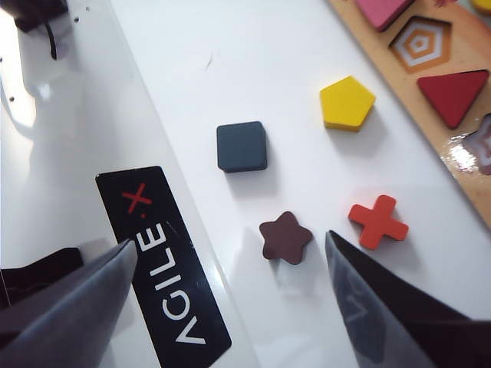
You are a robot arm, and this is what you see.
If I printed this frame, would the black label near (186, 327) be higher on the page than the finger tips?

No.

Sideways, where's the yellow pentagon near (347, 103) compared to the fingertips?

Right 7.1cm.

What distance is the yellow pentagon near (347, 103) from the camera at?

~22.5cm.

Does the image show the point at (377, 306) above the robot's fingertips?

No.

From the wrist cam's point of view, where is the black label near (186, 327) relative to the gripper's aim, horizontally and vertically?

Left 4.2cm, down 14.2cm.

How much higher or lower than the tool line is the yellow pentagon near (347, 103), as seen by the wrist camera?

Up 3.2cm.

